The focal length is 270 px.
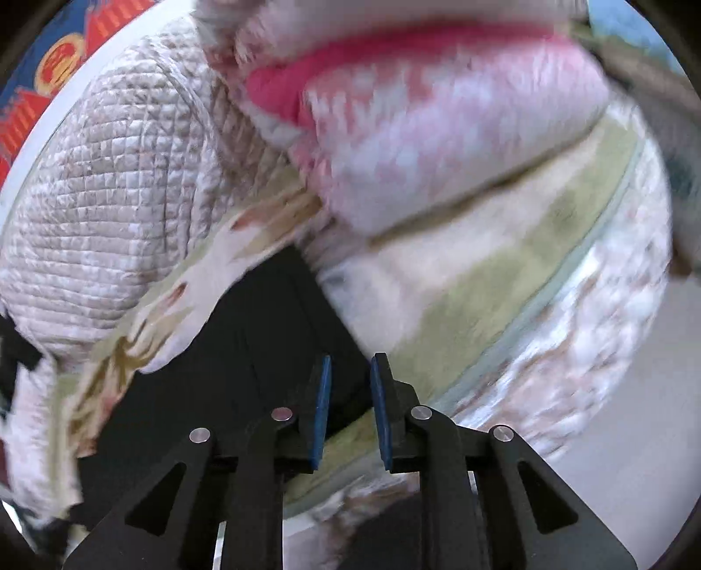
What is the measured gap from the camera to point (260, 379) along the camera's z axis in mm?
182

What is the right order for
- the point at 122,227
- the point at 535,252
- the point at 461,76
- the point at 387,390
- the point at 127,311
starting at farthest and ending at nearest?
the point at 127,311 → the point at 122,227 → the point at 535,252 → the point at 461,76 → the point at 387,390

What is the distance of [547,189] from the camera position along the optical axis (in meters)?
0.188

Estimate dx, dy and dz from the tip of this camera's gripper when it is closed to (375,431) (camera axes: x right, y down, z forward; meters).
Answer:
(0.015, 0.049, 0.023)

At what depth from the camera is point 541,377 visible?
14.1 cm

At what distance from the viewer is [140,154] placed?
328mm

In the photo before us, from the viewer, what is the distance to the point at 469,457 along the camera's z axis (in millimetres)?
63

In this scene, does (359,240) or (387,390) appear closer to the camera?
(387,390)

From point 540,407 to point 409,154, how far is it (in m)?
0.189

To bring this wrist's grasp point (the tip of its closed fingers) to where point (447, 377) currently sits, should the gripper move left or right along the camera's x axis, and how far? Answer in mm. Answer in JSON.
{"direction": "right", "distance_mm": 60}

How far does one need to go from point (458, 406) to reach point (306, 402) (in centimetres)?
11.0

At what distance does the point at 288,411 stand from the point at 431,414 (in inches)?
1.78

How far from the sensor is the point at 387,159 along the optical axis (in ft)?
0.513

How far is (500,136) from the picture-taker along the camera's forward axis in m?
0.155

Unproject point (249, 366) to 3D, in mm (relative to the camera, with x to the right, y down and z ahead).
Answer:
(-76, 56, 192)

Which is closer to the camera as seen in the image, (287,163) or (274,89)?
(274,89)

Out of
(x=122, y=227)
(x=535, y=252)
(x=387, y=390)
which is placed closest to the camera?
(x=387, y=390)

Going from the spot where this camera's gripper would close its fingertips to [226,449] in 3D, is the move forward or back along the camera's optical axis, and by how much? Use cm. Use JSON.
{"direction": "back", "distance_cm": 6.5}

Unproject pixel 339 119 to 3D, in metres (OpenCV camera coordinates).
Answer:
(-0.006, -0.109, 0.144)

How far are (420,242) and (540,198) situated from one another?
126 mm

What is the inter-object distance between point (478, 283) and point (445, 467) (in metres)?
0.138

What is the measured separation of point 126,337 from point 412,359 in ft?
1.722

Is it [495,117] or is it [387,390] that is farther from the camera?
[495,117]

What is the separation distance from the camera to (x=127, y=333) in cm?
39.5

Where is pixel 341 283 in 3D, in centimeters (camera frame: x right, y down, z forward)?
(-0.6, -0.9, 23.2)

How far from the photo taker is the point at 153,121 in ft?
1.021

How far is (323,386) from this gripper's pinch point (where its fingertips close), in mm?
34
